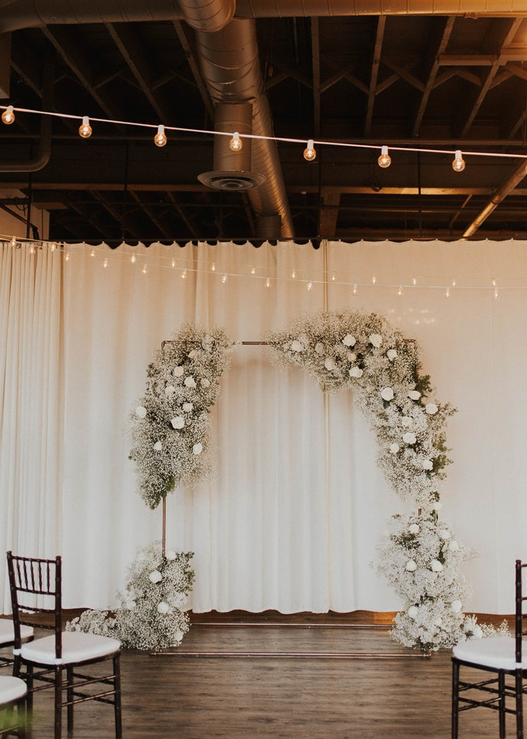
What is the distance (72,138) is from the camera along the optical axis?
7.17m

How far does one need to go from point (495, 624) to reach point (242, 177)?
4.47 meters

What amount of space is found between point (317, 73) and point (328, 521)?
388 centimetres

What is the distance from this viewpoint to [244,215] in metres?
10.3

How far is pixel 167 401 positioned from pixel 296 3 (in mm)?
3439

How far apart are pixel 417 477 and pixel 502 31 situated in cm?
340

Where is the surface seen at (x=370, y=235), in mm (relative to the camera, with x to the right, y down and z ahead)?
(1477, -1852, 10441)

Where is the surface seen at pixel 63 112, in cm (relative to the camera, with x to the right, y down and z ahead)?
(-180, -231, 677)

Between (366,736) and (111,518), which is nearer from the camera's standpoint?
(366,736)

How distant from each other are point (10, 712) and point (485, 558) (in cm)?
449

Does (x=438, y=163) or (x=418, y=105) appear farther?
(x=438, y=163)

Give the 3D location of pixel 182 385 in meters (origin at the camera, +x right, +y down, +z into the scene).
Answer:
(-0.69, 0.13, 6.49)

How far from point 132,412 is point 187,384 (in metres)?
0.65

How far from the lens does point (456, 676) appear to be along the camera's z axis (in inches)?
163

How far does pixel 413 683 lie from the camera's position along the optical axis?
207 inches

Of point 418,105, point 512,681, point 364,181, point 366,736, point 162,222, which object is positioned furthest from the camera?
point 162,222

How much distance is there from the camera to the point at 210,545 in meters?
7.01

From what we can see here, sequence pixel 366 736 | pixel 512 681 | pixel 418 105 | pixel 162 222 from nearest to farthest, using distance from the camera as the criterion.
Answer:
pixel 366 736 < pixel 512 681 < pixel 418 105 < pixel 162 222

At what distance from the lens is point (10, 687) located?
3.59 meters

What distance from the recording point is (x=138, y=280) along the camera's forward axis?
7.33m

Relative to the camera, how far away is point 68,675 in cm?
435

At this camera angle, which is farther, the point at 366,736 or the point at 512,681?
the point at 512,681

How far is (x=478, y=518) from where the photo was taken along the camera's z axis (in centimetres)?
699
